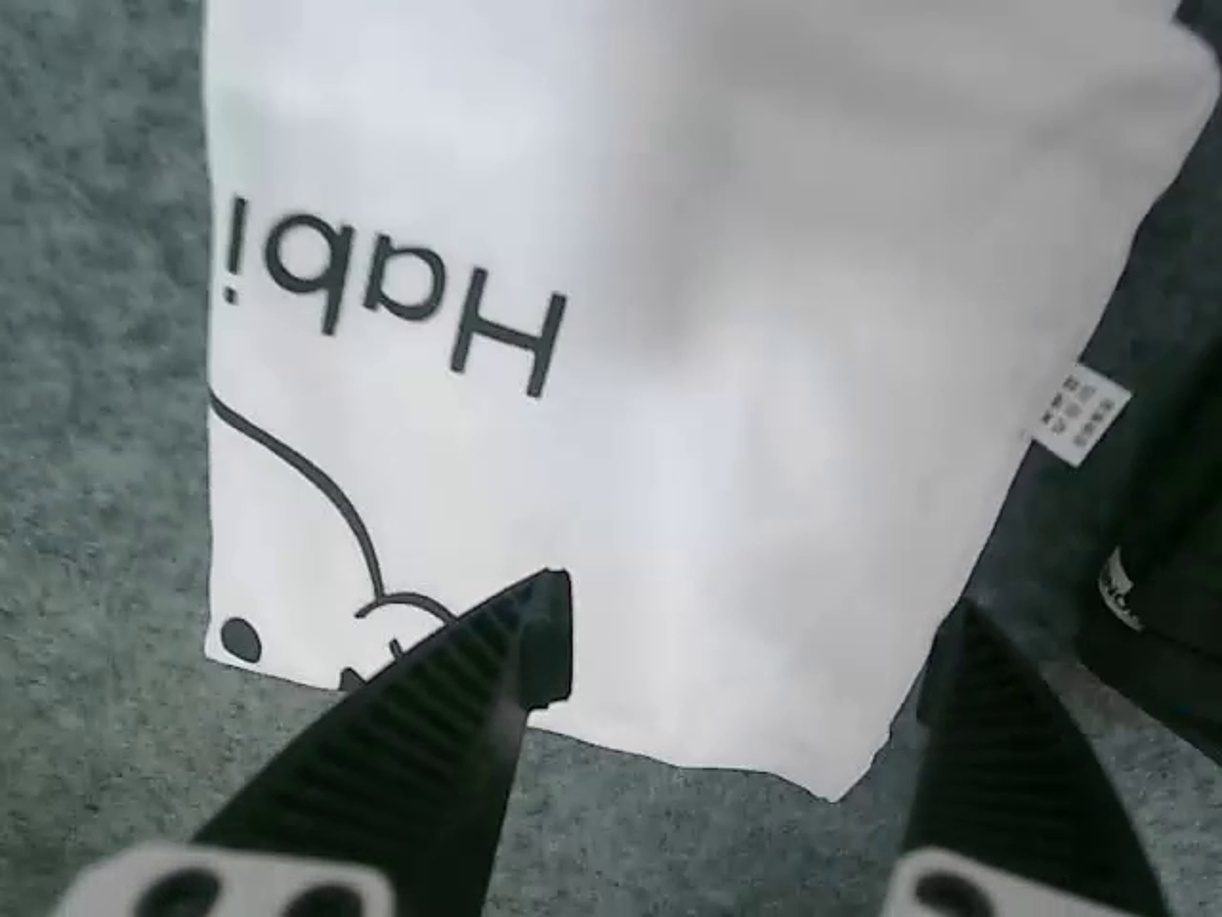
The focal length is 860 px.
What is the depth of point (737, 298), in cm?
16.4
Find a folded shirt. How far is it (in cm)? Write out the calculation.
Position in the image: (631, 287)
Edges: (216, 400), (1049, 400)
Span in the image = 1049 - 216 = 833 px
Physical span ≈ 16.8 cm
Depth = focal length * physical span / span in the image = 860 * 16.8 / 833 = 17.3 cm
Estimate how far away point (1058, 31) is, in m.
0.14
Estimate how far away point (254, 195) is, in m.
0.16
